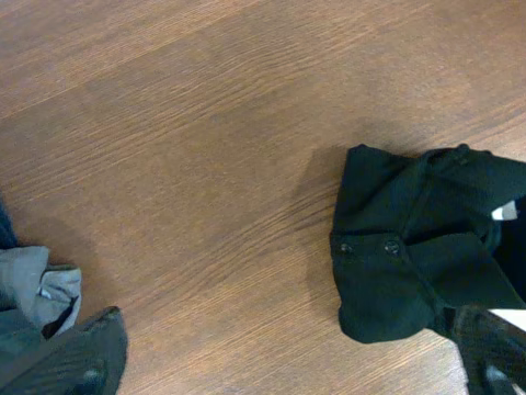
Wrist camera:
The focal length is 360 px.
Is there more horizontal room between the grey garment at column 42, row 286 and the right edge of the photo than between it and the left edge?
1: no
2: yes
2

Which border of the frame, left or right, lies furthest from the black fabric at column 429, row 259?
1: right
2: left
2

